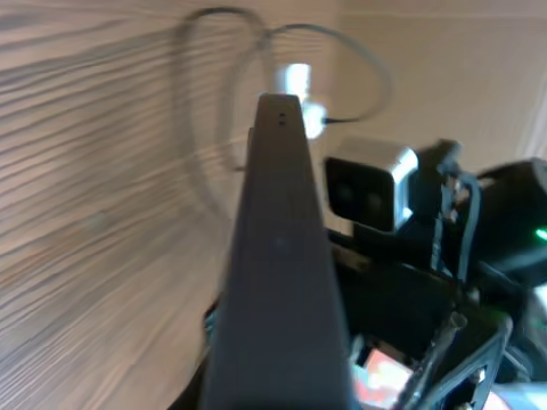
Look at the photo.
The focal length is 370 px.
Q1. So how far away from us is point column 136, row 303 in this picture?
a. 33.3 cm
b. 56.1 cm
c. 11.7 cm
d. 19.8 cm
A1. a

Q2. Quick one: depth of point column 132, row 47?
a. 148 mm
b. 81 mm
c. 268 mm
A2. c

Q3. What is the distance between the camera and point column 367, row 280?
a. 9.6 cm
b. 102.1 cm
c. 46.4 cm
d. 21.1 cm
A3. d

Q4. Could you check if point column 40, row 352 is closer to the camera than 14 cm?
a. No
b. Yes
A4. a

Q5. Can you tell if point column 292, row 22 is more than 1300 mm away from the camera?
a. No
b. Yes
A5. a

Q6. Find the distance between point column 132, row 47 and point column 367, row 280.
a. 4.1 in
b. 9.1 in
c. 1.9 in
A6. b

